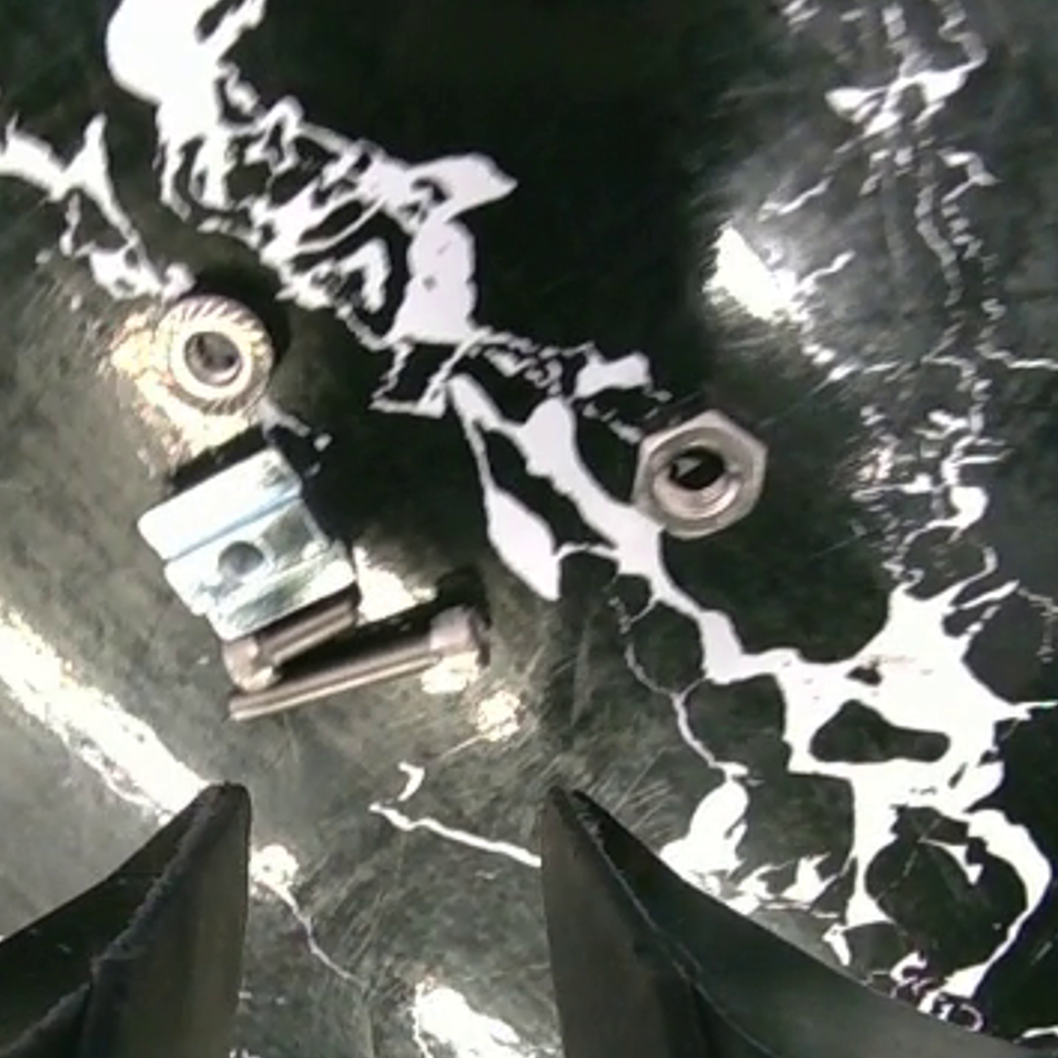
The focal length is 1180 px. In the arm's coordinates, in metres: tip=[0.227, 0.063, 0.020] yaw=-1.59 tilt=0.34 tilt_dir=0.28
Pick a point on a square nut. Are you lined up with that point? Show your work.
Square nut: pixel (246, 533)
Spot straight below the gripper: (404, 752)
Offset right in the picture ≈ -0.018 m
Offset up in the picture ≈ 0.037 m
Picture right, in the arm's axes = (cos(yaw), sin(yaw)) = (cos(-1.59), sin(-1.59)) = (-0.019, -1.000)
Picture up, in the arm's axes = (-sin(yaw), cos(yaw)) = (1.000, -0.019)
Move = offset right × picture right + offset up × picture up = -0.018 × (-0.019, -1.000) + 0.037 × (1.000, -0.019) = (0.037, 0.017) m
Goal = tip + move = (0.227, 0.063) + (0.037, 0.017) = (0.264, 0.080) m
Length of the move = √(0.037² + 0.017²) = 0.041 m
Lined up (within 0.02 m)? 0.041 ≥ 0.02, so no
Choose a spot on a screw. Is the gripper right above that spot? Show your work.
Screw: pixel (372, 673)
Spot straight below the gripper: (404, 752)
Offset right in the picture ≈ -0.004 m
Offset up in the picture ≈ 0.015 m
Picture right, in the arm's axes = (cos(yaw), sin(yaw)) = (cos(-1.59), sin(-1.59)) = (-0.019, -1.000)
Picture up, in the arm's axes = (-sin(yaw), cos(yaw)) = (1.000, -0.019)
Move = offset right × picture right + offset up × picture up = -0.004 × (-0.019, -1.000) + 0.015 × (1.000, -0.019) = (0.015, 0.004) m
Goal = tip + move = (0.227, 0.063) + (0.015, 0.004) = (0.242, 0.067) m
Length of the move = √(0.015² + 0.004²) = 0.016 m
Lined up (within 0.02 m)? 0.016 < 0.02, so yes
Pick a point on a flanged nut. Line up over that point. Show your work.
Flanged nut: pixel (213, 351)
Spot straight below the gripper: (404, 752)
Offset right in the picture ≈ -0.021 m
Offset up in the picture ≈ 0.057 m
Picture right, in the arm's axes = (cos(yaw), sin(yaw)) = (cos(-1.59), sin(-1.59)) = (-0.019, -1.000)
Picture up, in the arm's axes = (-sin(yaw), cos(yaw)) = (1.000, -0.019)
Move = offset right × picture right + offset up × picture up = -0.021 × (-0.019, -1.000) + 0.057 × (1.000, -0.019) = (0.057, 0.020) m
Goal = tip + move = (0.227, 0.063) + (0.057, 0.020) = (0.284, 0.083) m
Length of the move = √(0.057² + 0.020²) = 0.060 m
Lined up to begin with (within 0.02 m)? 0.060 ≥ 0.02, so no
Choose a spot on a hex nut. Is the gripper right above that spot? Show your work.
Hex nut: pixel (703, 476)
Spot straight below the gripper: (404, 752)
Offset right in the picture ≈ 0.035 m
Offset up in the picture ≈ 0.042 m
Picture right, in the arm's axes = (cos(yaw), sin(yaw)) = (cos(-1.59), sin(-1.59)) = (-0.019, -1.000)
Picture up, in the arm's axes = (-sin(yaw), cos(yaw)) = (1.000, -0.019)
Move = offset right × picture right + offset up × picture up = 0.035 × (-0.019, -1.000) + 0.042 × (1.000, -0.019) = (0.041, -0.036) m
Goal = tip + move = (0.227, 0.063) + (0.041, -0.036) = (0.268, 0.027) m
Length of the move = √(0.041² + (-0.036)²) = 0.055 m
Lined up (within 0.02 m)? 0.055 ≥ 0.02, so no
